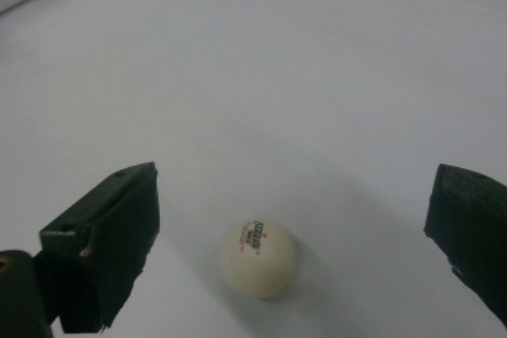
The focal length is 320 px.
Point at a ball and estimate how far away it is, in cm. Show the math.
Pixel: (258, 256)
Endpoints: (221, 254), (297, 264)
Size in pixels = sqrt((297 - 221)**2 + (264 - 254)**2) = 77 px
True size ~ 3.9 cm
Distance from the camera = focal length * true size / size in pixels = 320 * 3.9 / 77 = 16.2 cm
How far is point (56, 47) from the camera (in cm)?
29.9
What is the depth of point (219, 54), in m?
0.282
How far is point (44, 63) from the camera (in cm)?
28.9
